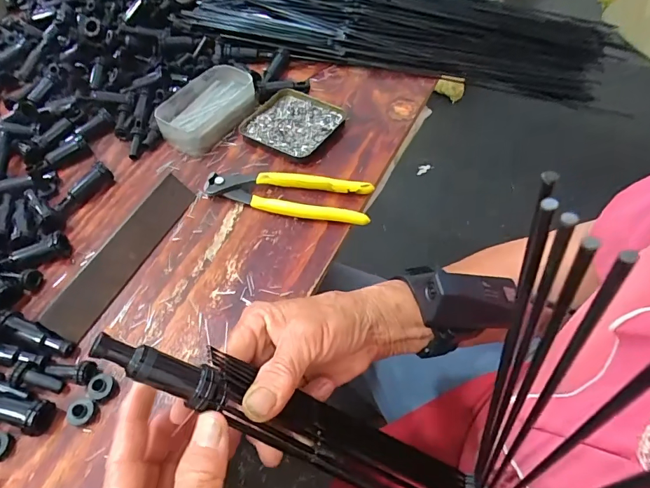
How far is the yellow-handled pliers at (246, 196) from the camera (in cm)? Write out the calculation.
Opposite edges: (204, 193), (366, 214)
Actual size across the line of sight ≈ 16.6 cm
Size in pixels = √((366 − 204)² + (214 − 193)²) = 163 px
Focal length ≈ 410 px
Depth = focal length × actual size ÷ size in pixels = 410 × 16.6 ÷ 163 = 41.8 cm
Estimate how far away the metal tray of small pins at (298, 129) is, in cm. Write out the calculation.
Opposite edges: (239, 132), (345, 114)
Actual size across the line of sight ≈ 12.6 cm
Size in pixels = √((345 − 239)² + (132 − 114)²) = 108 px
Depth = focal length × actual size ÷ size in pixels = 410 × 12.6 ÷ 108 = 47.8 cm
